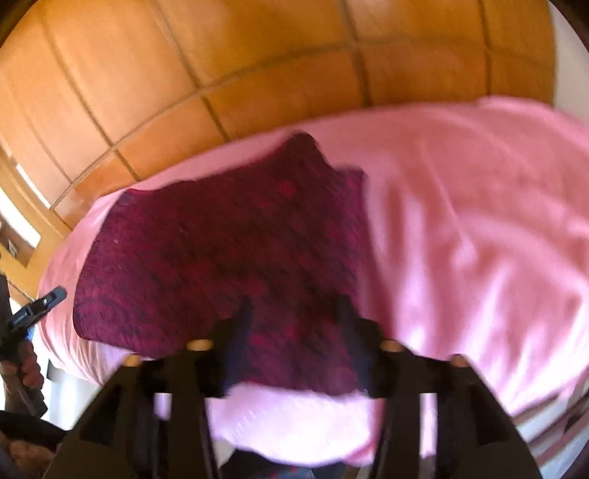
Which one is farther, camera-wise: the spot at pixel (221,358) or the spot at pixel (290,50)? Tell me briefly.
Farther: the spot at pixel (290,50)
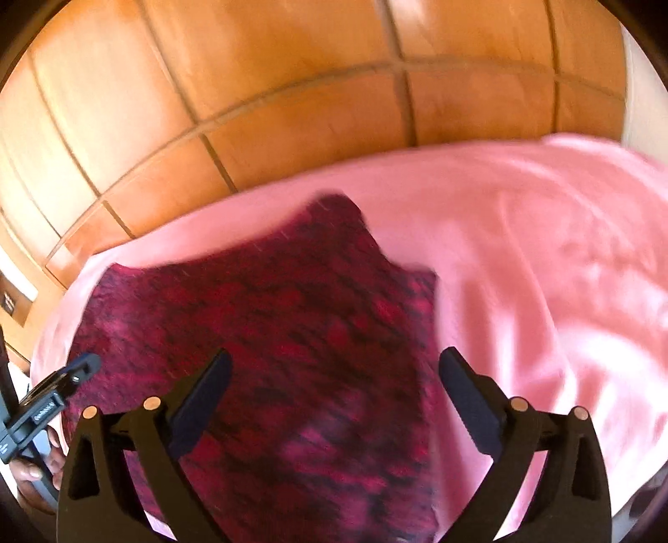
Which one is farther, camera-wise: the spot at pixel (439,185) or the spot at pixel (495,360)? Tell me briefly.
Farther: the spot at pixel (439,185)
